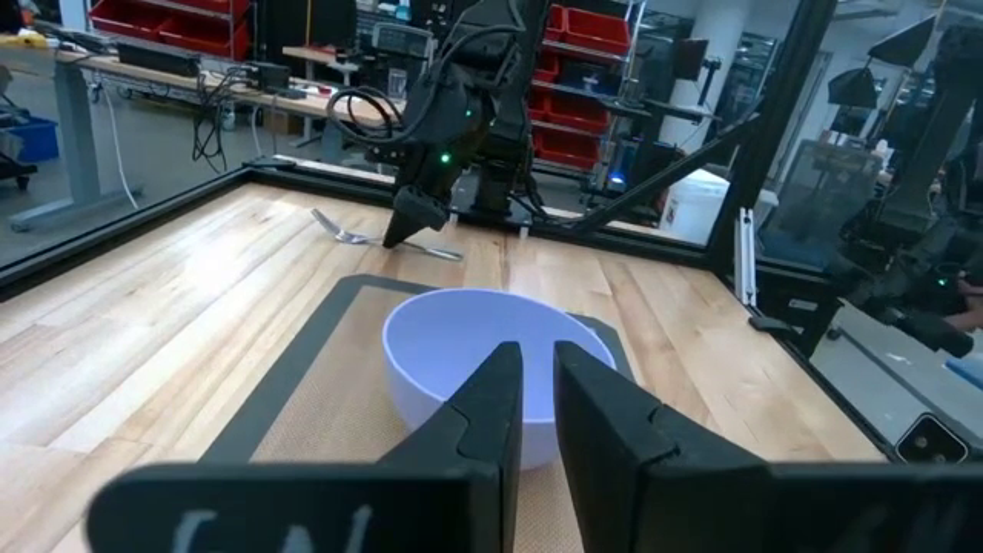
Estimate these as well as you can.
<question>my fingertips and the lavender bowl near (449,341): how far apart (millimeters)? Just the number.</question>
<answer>266</answer>
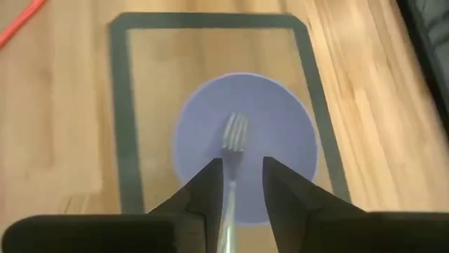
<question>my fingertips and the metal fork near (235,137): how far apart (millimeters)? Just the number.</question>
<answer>169</answer>
